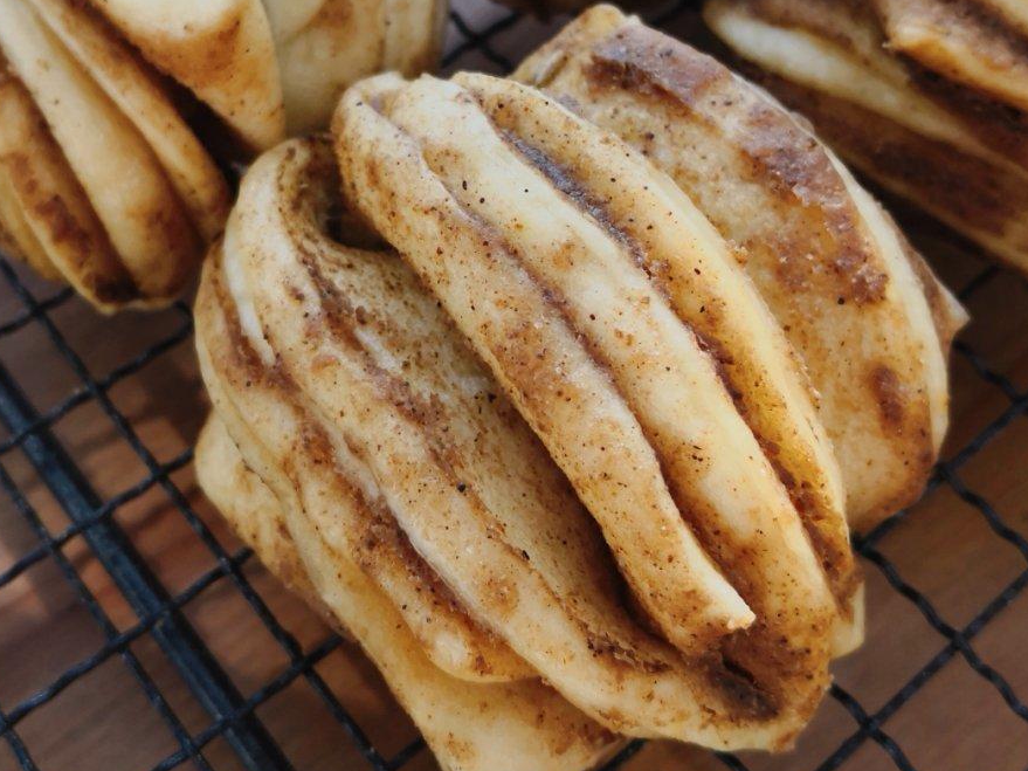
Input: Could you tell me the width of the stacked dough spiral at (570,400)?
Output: Approximately 3.0 inches.
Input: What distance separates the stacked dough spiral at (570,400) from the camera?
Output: Approximately 7.2 inches.
